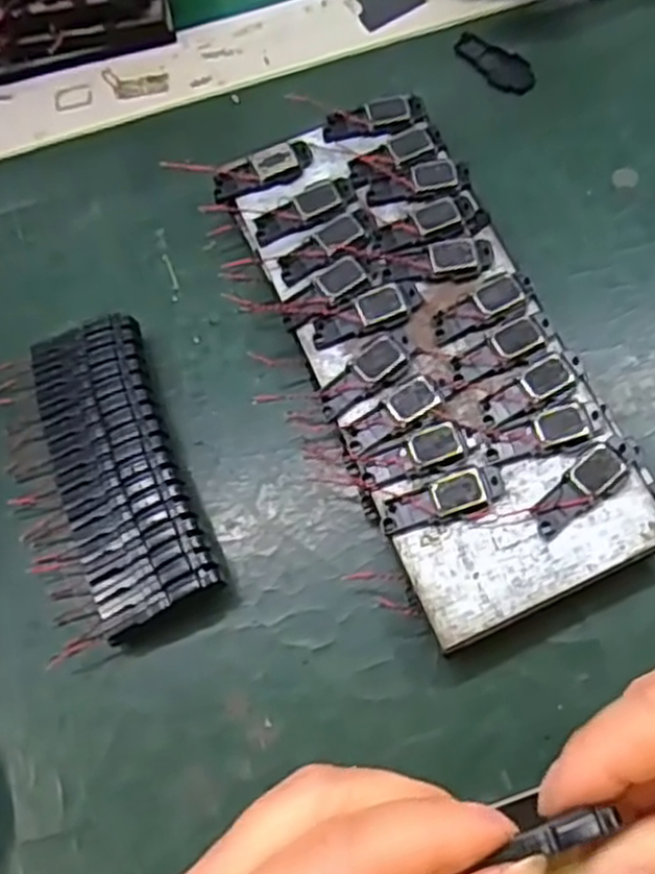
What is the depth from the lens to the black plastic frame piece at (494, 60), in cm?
34.6
